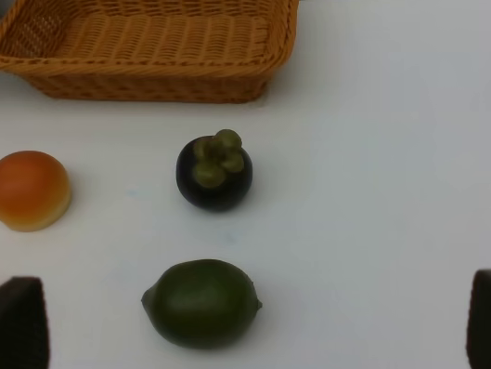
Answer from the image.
Q: Which way must you shift to be aligned with the light tan basket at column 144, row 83: left or right?
A: Going by the photo, left.
Q: can u tell if the peach-coloured fruit at column 28, row 189 is left or right of gripper
A: I'm going with left.
Q: For alignment with the green fruit at column 201, row 302, would you move the gripper left or right?
A: For the green fruit at column 201, row 302, it's left.
Q: Sideways move to line up with the dark mangosteen, please. (Unit: cm)
A: Something like 1.5 cm left.
Q: 47 cm forward along the gripper axis — would that still leave it short of the dark mangosteen?
A: no
Q: In the eye-in-hand camera, how far vertically is the green fruit at column 201, row 302 from the gripper's approach line? (Unit: cm)
A: That's 15.1 cm down, gripper frame.
